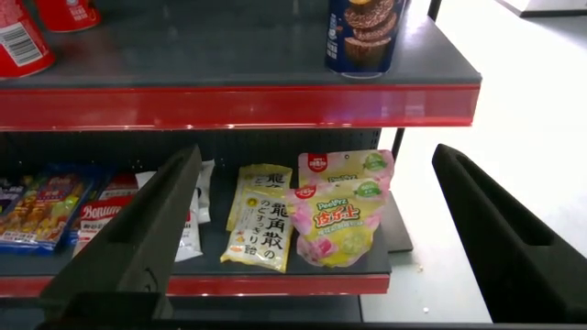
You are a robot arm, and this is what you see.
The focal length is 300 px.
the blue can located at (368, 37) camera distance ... 25.2cm
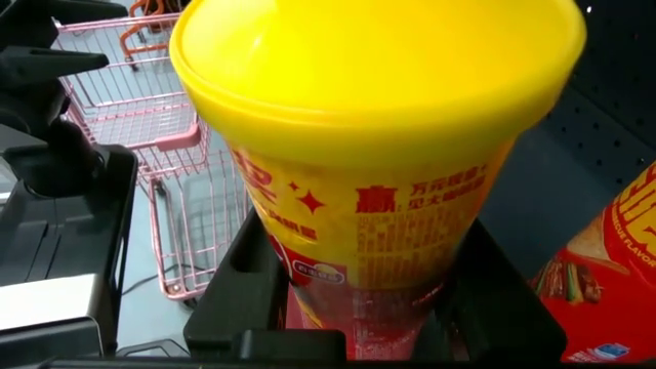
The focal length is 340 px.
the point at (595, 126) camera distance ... 32.5cm
